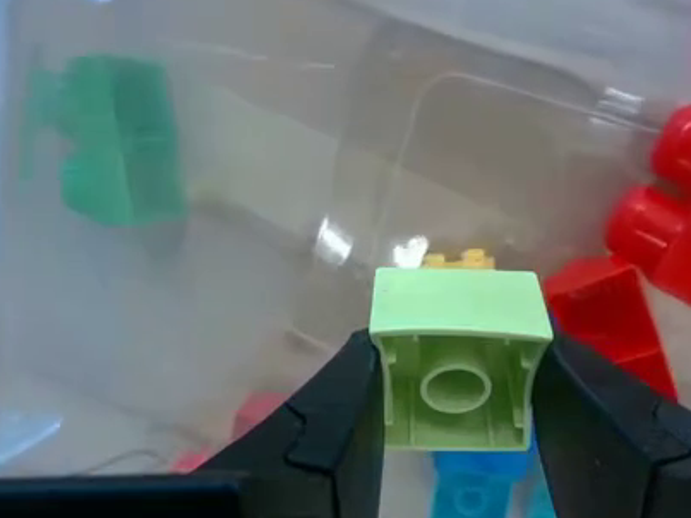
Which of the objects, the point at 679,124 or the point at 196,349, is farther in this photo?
the point at 196,349

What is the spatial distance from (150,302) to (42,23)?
126 millimetres

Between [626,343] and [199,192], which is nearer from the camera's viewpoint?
[626,343]

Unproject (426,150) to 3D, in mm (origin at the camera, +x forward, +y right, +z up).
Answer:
(223, 33, 44)

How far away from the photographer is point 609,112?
20.2cm

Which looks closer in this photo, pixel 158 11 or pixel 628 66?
pixel 628 66

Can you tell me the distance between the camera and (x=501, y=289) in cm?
10.7

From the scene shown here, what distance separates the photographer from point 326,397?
0.08 m

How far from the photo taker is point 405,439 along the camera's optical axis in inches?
4.40

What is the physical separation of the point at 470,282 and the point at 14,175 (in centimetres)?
24.2

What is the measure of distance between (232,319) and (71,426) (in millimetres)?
109

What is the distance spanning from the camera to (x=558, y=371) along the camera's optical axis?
0.08 meters

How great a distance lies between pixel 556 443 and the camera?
0.09 m

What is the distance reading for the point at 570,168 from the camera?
21.0 cm

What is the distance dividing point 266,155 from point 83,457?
0.18 m

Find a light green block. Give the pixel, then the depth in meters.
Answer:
(458, 367), 0.101 meters

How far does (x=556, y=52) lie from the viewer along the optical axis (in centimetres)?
20.3

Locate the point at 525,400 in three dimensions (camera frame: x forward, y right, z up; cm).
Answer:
(10.1, 3.4, -2.6)
